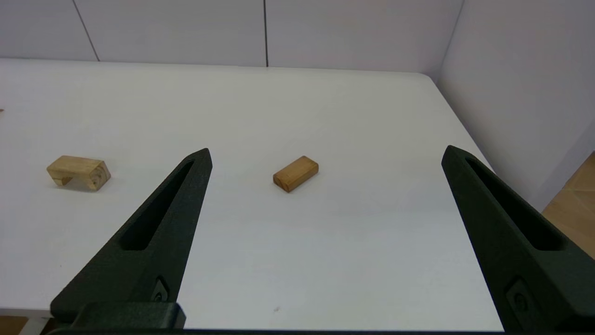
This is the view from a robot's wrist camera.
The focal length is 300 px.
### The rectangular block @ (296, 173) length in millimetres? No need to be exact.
About 61 millimetres

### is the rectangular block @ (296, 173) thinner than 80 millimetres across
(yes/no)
Yes

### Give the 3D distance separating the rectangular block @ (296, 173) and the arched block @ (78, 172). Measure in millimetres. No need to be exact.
About 262 millimetres

